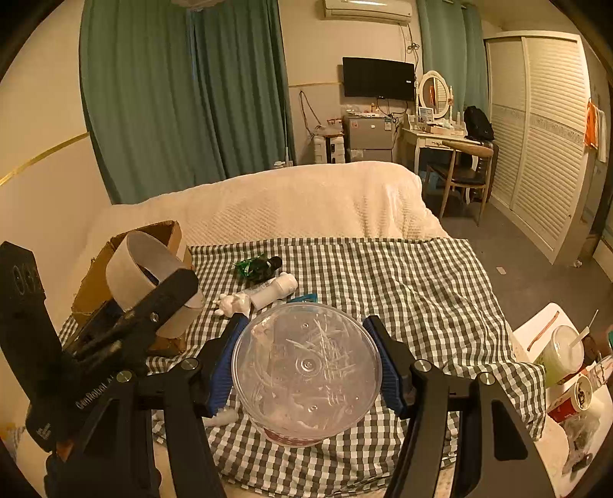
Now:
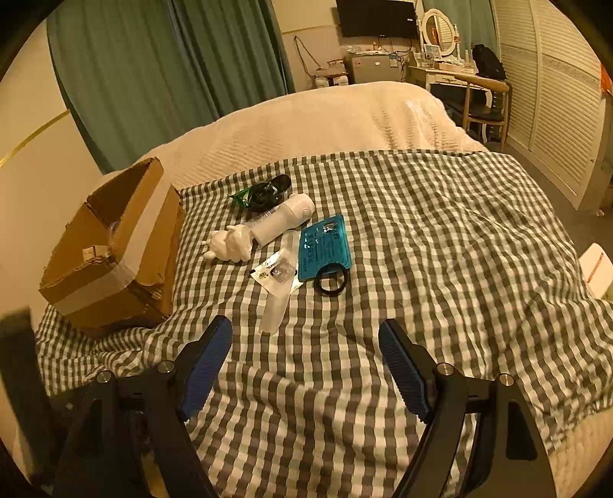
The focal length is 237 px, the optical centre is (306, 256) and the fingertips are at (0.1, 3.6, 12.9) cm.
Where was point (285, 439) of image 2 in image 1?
[277, 452]
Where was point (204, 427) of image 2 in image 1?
[215, 441]
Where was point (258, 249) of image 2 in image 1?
[254, 311]
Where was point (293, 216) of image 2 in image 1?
[281, 291]
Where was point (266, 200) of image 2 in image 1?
[261, 274]
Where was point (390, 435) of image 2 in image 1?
[360, 450]
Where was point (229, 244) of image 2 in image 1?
[235, 308]
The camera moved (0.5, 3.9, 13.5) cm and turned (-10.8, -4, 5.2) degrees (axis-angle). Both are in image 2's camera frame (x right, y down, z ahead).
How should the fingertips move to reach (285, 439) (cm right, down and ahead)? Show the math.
In image 1: (277, 452)
Lens distortion: too large to triangulate
Depth by eye ~ 16.2 cm
Right of the camera ~ -1.8 cm
Down from the camera ~ 16.1 cm
Offset = (right, down, depth) - fingertips = (-1.8, 16.1, 16.2) - (0.1, 3.6, 12.9) = (-1.9, 12.5, 3.3) cm
Between the fingers? no
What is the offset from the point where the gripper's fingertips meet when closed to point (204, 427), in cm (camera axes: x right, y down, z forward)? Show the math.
In image 1: (215, 441)
Lens distortion: too large to triangulate
Depth by eye ~ 17.7 cm
Right of the camera ~ -10.4 cm
Down from the camera ~ 17.3 cm
Offset = (right, down, depth) - fingertips = (-10.4, 17.3, 17.7) - (0.1, 3.6, 12.9) = (-10.5, 13.7, 4.8) cm
Between the fingers? no
